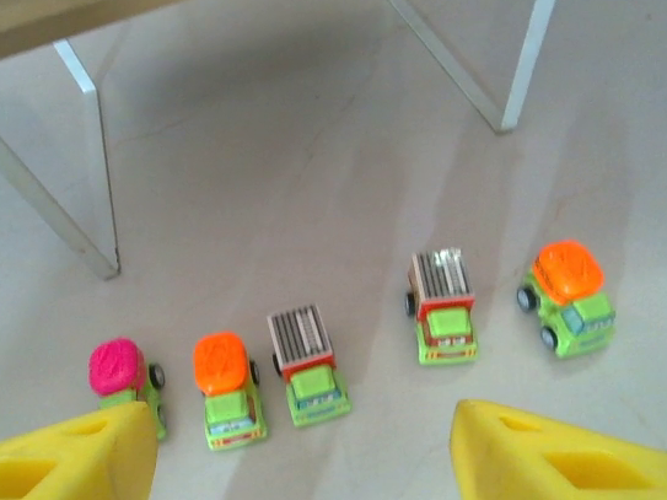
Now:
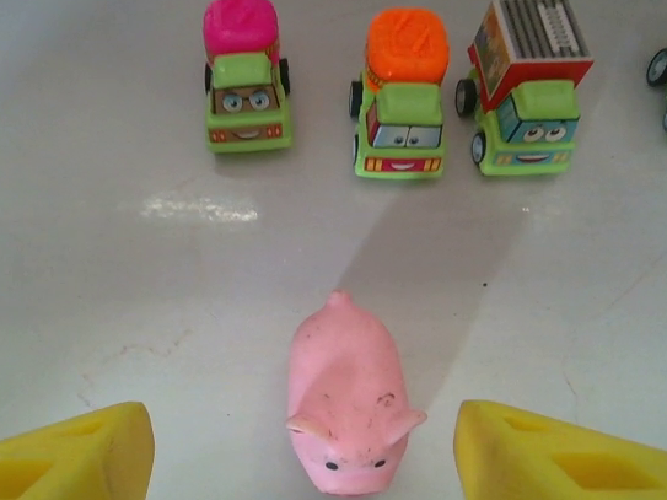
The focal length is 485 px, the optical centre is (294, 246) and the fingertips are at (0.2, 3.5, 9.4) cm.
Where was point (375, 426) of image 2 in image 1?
out of view
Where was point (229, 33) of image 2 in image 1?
[105, 383]
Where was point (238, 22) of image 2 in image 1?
[110, 372]
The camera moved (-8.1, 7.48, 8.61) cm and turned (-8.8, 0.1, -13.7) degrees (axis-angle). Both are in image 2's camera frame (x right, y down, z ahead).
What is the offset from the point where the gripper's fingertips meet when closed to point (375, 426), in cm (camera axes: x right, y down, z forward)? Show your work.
Match in image 1: out of view, so can't triangulate
Depth by eye ≈ 11.2 cm
Right of the camera = (x − centre x) × depth ÷ focal length = (375 − 294) × 11.2 ÷ 485 = 1.9 cm
Down from the camera = (y − centre y) × depth ÷ focal length = (426 − 246) × 11.2 ÷ 485 = 4.2 cm
From the fingertips = (right, down, depth) − fingertips = (1.9, 4.2, 11.2) − (0.2, 3.5, 9.4) = (1.7, 0.7, 1.8) cm
Would the fingertips close on that exact spot? maybe
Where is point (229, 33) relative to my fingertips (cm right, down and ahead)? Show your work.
Match in image 1: (105, 383)
Lens distortion: small
With the camera's turn undone = (105, 383) rotated by (8.8, -0.1, 13.7) degrees = (91, 259)
Parallax in y = 259 − 33 = 226 px
Pixels from centre = 259 − 246 = 13 px
Depth = (focal length × move down − pixels from centre × move ahead) ÷ parallax = (485 × 7.48 − 13 × 8.61) ÷ 226 = (3627.8 − 111.93) ÷ 226 = 3515.87 ÷ 226 = 15.6 cm
Right of the camera = (x − centre x) × depth ÷ focal length = (229 − 294) × 15.6 ÷ 485 = -2.1 cm
Down from the camera = (y − centre y) × depth ÷ focal length = (33 − 246) × 15.6 ÷ 485 = -6.9 cm
From the fingertips = (right, down, depth) − fingertips = (-2.1, -6.9, 15.6) − (0.2, 3.5, 9.4) = (-2.3, -10.4, 6.2) cm
Would the fingertips close on that exact spot? no
